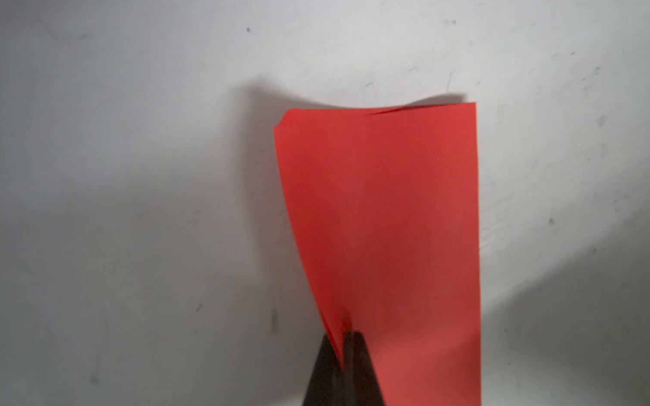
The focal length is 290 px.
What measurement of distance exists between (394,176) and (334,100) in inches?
1.13

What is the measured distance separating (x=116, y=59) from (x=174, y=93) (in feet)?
0.049

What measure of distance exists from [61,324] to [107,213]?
31 millimetres

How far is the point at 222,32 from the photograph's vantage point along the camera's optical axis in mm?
77

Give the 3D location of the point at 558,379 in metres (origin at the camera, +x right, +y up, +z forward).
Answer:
(0.095, -0.067, 0.116)

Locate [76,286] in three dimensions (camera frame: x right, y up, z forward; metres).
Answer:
(-0.066, -0.021, 0.085)

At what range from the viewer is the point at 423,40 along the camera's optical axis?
0.084m

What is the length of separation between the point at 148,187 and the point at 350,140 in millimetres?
57

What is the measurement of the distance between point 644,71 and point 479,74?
0.231 feet

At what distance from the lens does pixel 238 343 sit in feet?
0.315

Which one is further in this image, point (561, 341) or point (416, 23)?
point (561, 341)

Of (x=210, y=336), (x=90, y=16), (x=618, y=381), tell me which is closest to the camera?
(x=90, y=16)

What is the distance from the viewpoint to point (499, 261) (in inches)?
4.03

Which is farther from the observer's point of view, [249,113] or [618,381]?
[618,381]

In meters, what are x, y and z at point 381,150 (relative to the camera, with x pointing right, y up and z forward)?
(0.018, 0.015, 0.088)

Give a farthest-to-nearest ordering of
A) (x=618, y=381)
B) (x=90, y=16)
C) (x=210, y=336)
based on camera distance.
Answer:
(x=618, y=381)
(x=210, y=336)
(x=90, y=16)

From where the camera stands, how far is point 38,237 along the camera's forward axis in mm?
82

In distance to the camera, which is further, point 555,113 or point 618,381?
point 618,381

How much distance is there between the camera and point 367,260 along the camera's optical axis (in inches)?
3.75

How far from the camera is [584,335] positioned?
114 millimetres

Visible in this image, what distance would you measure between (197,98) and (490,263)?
0.351 feet

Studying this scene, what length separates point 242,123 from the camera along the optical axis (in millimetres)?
82

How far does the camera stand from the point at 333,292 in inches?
3.78
